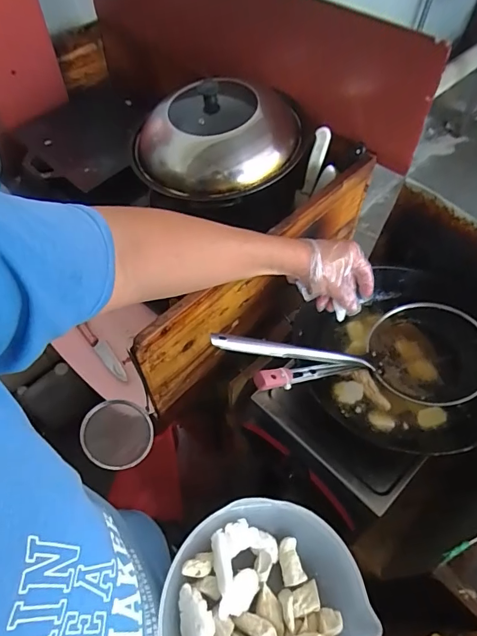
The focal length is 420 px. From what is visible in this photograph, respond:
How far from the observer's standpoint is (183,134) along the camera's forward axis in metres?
0.76

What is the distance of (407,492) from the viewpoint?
747mm

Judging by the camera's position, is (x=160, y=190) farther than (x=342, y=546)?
Yes

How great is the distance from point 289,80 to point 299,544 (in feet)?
3.32

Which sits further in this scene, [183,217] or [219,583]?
[183,217]

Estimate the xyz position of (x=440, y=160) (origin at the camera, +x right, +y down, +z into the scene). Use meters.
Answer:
(1.042, -0.806, 2.254)

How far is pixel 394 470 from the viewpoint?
25.75 inches

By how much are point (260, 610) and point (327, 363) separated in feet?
1.19

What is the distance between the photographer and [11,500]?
0.720ft

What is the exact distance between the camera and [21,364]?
351 millimetres

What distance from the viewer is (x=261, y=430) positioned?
739 millimetres

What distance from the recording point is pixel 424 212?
0.69 meters

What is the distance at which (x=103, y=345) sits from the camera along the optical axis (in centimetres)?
85.9

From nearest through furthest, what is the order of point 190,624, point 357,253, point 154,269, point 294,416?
point 190,624 < point 154,269 < point 357,253 < point 294,416

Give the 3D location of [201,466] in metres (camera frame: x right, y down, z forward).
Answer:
(-0.080, 0.330, 0.917)

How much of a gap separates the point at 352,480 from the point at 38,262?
0.56m

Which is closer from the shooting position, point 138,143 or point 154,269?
point 154,269

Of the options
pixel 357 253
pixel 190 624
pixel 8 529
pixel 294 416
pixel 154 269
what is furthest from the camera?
pixel 294 416

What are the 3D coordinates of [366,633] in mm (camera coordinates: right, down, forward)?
(107, 264, 339)

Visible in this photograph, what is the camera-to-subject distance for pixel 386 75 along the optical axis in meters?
0.74

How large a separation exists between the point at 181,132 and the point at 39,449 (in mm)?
634

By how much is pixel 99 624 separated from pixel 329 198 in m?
0.66

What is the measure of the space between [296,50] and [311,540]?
89.4 cm
